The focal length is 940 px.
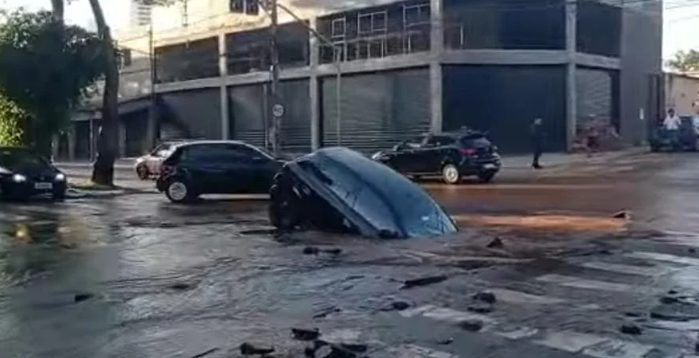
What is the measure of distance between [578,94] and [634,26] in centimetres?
858

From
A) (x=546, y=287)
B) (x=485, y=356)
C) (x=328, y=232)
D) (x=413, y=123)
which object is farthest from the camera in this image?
(x=413, y=123)

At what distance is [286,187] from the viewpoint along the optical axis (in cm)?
1554

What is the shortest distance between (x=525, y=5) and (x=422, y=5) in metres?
4.58

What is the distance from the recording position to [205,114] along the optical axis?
56.0 meters

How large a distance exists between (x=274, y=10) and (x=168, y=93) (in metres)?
26.3

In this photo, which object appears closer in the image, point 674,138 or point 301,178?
point 301,178

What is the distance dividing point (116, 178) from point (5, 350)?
3111 centimetres

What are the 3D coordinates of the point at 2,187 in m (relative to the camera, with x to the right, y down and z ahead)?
(-9.22, 0.23, 25.05)

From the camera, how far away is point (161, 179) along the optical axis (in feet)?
77.3

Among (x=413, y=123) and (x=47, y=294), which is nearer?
(x=47, y=294)

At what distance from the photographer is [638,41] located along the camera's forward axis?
50.1 metres

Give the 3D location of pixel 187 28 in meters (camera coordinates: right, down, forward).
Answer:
(-9.82, -9.14, 57.22)

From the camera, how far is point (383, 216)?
45.3 feet

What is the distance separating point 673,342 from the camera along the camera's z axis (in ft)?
23.4

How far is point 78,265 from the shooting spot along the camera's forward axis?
11823 millimetres

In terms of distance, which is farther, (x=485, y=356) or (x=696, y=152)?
(x=696, y=152)

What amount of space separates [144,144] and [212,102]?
7667mm

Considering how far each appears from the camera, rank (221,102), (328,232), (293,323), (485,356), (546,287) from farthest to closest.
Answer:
(221,102)
(328,232)
(546,287)
(293,323)
(485,356)

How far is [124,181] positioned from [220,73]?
20430 mm

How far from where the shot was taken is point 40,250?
13.5 metres

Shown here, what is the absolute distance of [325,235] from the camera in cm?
1425

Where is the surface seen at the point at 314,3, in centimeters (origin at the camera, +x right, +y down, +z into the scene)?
(-175, -880, 4735)
